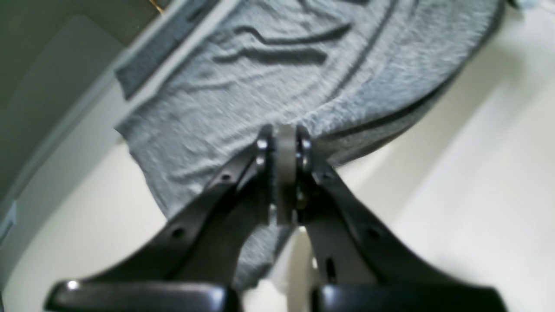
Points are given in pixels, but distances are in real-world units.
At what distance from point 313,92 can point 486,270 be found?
0.678 feet

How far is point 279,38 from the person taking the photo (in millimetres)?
313

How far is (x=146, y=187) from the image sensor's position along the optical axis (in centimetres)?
33.1

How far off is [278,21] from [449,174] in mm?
286

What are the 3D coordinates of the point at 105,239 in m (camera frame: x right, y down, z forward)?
(-0.251, 0.115, 0.332)

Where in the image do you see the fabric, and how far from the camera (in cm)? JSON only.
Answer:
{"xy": [243, 99], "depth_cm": 30.9}

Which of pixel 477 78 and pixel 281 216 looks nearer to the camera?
pixel 281 216

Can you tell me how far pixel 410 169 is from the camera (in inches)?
7.49

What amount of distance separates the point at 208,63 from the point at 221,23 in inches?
3.10

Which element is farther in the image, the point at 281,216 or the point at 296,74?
the point at 296,74

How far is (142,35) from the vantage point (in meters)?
0.508

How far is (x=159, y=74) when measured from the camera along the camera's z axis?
42.6cm

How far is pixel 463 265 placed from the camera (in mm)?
155

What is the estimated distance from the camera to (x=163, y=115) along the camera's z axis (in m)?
0.372

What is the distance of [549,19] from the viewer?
0.595 feet

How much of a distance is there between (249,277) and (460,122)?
0.732ft

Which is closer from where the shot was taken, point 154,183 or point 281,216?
point 281,216

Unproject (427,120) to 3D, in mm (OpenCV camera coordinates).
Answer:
(122, -32, 197)
